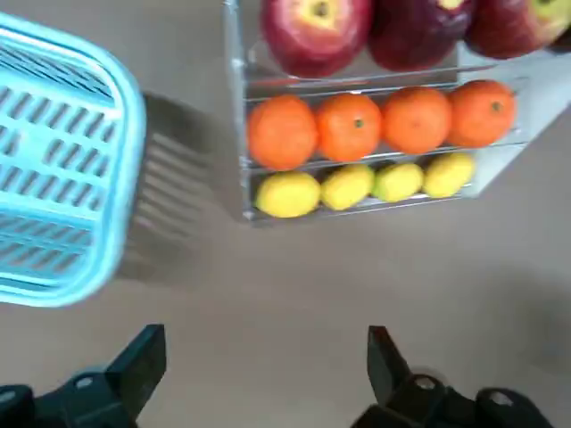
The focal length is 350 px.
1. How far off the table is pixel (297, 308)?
0.0 cm
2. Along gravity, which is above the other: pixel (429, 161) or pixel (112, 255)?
Pixel (112, 255)
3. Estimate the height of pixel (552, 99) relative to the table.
15.2 cm
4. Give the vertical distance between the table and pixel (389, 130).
14.5 cm
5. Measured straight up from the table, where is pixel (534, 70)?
13.6 cm
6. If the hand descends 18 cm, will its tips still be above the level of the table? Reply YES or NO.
YES
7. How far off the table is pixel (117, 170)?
17.7 cm
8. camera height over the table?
49.5 cm
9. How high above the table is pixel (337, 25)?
25.3 cm
